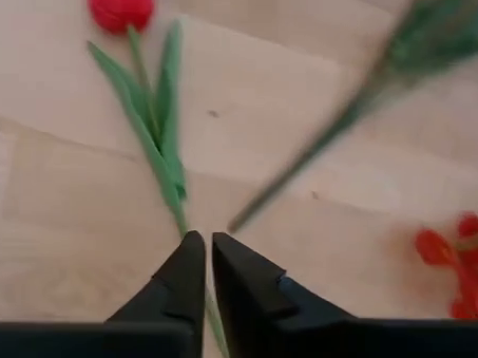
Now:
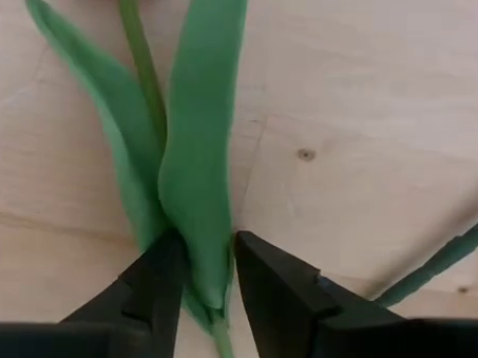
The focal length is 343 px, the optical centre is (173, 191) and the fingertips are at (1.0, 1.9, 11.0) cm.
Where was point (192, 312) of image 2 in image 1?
[161, 187]
